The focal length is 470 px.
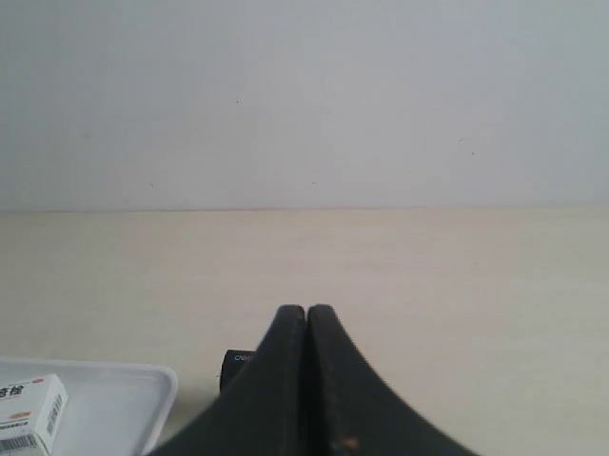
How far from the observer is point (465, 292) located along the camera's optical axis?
19.99 inches

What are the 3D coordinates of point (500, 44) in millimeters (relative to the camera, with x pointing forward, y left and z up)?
(549, -229, 192)

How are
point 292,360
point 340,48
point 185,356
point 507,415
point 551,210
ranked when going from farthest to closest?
point 551,210 → point 340,48 → point 185,356 → point 507,415 → point 292,360

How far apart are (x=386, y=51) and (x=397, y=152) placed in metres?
0.136

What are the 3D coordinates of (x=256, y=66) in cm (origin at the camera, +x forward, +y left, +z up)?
(61.5, 6.1, 18.7)

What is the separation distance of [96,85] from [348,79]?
0.359 metres

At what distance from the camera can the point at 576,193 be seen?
2.069ft

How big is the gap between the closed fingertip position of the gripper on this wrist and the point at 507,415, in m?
0.327

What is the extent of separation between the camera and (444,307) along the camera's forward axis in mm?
490

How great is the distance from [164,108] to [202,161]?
92 millimetres

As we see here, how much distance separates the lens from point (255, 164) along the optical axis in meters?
0.693

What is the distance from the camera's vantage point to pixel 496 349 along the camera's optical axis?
1.423ft

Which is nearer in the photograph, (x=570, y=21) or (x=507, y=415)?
(x=507, y=415)

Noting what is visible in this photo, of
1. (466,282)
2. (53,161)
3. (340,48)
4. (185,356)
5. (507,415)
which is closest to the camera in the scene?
(507,415)

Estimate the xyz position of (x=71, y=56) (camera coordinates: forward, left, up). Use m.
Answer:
(0.656, 0.320, 0.212)

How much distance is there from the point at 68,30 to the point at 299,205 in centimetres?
39.6

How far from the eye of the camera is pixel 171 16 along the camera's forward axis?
0.600 m

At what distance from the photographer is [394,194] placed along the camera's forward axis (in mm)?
678

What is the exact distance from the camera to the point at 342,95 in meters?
0.615

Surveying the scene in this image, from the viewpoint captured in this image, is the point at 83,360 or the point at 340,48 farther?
the point at 340,48

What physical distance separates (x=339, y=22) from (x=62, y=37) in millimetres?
378

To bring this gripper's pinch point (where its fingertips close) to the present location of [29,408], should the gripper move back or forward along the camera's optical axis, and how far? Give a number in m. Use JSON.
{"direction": "forward", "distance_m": 0.266}

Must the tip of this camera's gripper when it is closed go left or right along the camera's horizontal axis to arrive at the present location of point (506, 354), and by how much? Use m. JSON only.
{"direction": "right", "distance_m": 0.184}

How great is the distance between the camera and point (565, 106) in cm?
57.4

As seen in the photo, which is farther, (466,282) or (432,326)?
(466,282)

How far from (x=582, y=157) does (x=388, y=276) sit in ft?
0.984

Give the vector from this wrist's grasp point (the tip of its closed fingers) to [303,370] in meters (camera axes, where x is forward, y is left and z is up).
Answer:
(-0.024, 0.000, -0.001)
